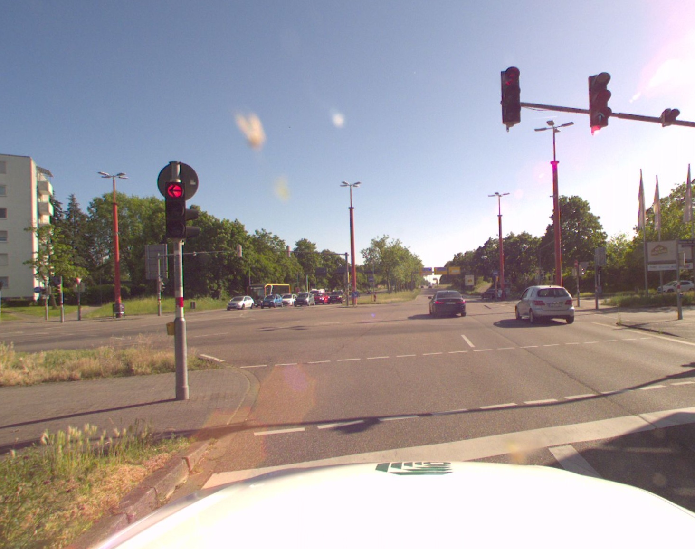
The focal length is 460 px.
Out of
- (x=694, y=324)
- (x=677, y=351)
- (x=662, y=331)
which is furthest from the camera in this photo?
(x=694, y=324)

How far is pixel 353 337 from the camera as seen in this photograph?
598 inches

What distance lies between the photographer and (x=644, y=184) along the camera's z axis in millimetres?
32100

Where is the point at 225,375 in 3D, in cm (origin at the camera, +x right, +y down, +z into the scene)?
(-226, 192, 917)

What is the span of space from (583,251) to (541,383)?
62.5 m

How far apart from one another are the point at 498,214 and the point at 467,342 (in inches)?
1730

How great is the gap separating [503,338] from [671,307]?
20.4m

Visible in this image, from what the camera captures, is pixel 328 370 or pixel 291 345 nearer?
pixel 328 370

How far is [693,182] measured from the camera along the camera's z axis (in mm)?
30717

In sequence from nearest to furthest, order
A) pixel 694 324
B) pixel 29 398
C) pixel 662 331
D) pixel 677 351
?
pixel 29 398, pixel 677 351, pixel 662 331, pixel 694 324

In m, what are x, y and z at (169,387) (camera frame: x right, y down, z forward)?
(-2.94, 1.90, 8.24)

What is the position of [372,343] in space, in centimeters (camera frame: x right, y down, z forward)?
(82, 199, 1345)

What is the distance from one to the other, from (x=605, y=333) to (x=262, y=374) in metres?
10.9

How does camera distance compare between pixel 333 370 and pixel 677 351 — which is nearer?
pixel 333 370

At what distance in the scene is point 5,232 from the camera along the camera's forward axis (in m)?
61.9

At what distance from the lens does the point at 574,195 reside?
63.4 meters

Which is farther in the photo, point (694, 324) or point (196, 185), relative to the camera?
point (694, 324)

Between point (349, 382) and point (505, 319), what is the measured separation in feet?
50.5

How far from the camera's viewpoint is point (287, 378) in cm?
864

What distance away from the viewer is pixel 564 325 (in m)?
17.2

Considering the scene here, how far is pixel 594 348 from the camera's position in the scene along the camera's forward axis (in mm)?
10822

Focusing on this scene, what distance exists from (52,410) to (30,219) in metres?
66.4

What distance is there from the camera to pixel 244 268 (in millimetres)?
76508
